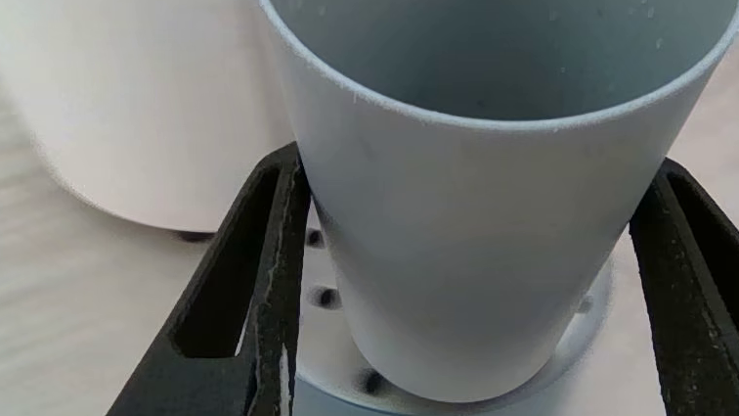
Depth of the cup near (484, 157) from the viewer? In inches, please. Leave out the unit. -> 3.0
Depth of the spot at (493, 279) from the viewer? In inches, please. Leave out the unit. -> 4.1
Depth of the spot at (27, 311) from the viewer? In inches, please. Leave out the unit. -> 10.9
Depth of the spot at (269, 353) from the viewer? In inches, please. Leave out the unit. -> 3.7
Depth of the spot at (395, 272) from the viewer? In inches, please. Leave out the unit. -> 4.4
